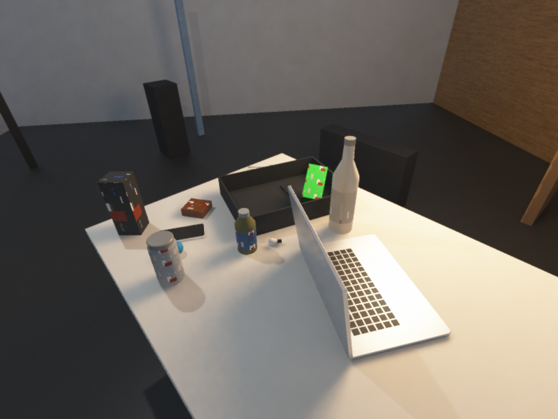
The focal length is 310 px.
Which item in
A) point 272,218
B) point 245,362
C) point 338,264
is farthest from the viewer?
point 272,218

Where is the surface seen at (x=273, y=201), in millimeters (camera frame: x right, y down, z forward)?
(-19, -29, 1129)

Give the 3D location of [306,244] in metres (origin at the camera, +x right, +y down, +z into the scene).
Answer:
(0.067, 0.086, 0.751)

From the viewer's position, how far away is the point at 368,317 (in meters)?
0.70

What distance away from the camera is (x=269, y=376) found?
61.0 cm

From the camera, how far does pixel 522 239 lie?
201.3 centimetres

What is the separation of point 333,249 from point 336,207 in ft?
0.41

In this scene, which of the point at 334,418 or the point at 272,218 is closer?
the point at 334,418

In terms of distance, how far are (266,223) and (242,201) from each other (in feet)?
0.69

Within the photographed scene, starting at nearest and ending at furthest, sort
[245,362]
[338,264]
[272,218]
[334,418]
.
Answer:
[334,418], [245,362], [338,264], [272,218]

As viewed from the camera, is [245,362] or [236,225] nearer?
[245,362]

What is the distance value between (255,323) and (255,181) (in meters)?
0.63

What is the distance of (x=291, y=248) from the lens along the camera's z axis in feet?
3.01

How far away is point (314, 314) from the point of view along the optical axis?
0.73 metres

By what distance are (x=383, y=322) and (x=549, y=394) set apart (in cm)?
30.6

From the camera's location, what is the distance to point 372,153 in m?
2.22

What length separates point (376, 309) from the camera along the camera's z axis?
719 mm

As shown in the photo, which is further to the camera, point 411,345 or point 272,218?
point 272,218

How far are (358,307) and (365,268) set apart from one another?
136 mm

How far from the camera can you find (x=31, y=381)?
1.32 meters

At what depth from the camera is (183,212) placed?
1.06 meters

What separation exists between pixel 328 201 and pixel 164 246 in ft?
1.75

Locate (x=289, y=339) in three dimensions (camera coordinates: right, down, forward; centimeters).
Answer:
(2.4, 28.3, 67.5)
